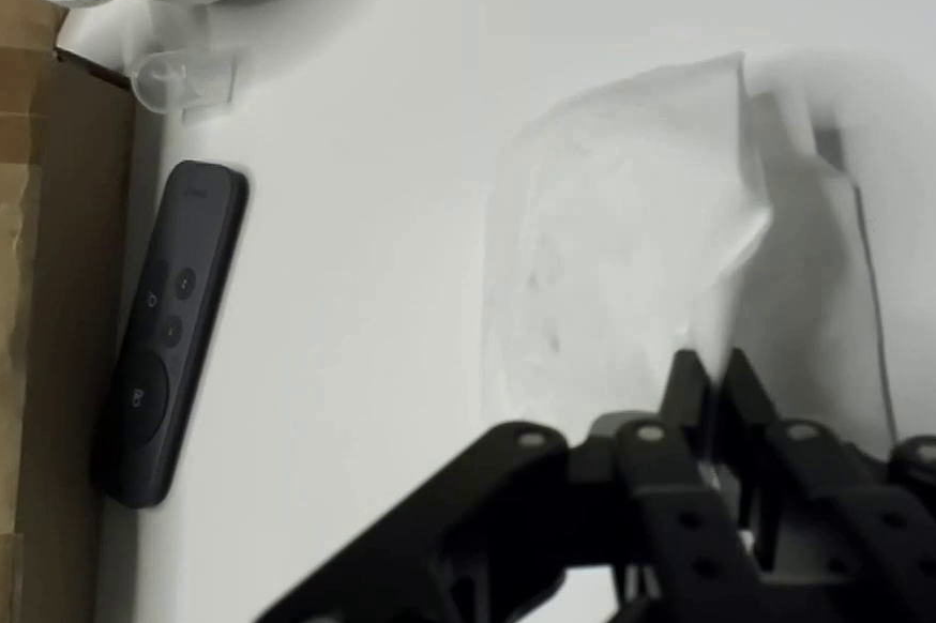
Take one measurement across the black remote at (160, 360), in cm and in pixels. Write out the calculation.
True span ≈ 13.8 cm
Endpoints: (122, 502), (213, 165)
Span in pixels = √((213 - 122)² + (502 - 165)²) = 349 px
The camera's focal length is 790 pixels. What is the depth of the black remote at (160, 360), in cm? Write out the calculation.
Depth = focal length · true span / span in pixels = 790 · 13.8 / 349 = 31.2 cm
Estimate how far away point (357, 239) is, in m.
0.28
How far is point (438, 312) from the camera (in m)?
0.25
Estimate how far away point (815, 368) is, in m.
0.18
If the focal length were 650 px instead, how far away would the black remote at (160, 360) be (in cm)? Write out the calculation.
Depth = focal length · true span / span in pixels = 650 · 13.8 / 349 = 25.7 cm
